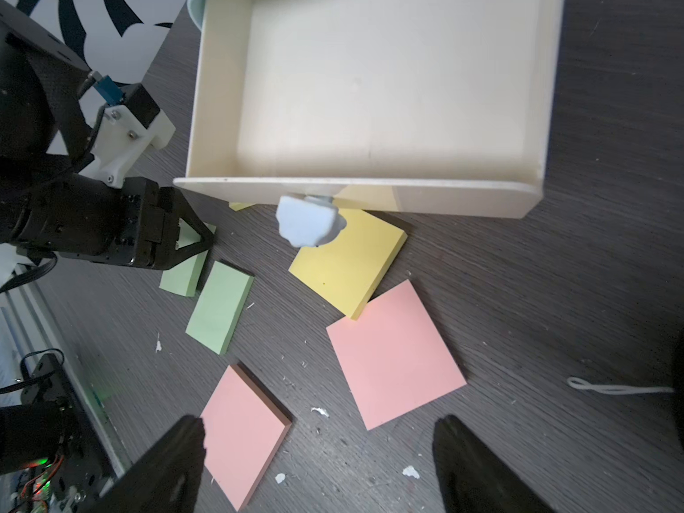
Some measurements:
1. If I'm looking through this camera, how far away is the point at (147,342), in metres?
0.33 m
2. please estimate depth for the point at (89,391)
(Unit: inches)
14 in
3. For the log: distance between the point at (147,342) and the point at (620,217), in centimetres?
44 cm
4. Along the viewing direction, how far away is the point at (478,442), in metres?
0.08 m
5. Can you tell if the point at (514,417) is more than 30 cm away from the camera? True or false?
False
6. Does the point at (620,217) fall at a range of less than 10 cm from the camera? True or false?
False
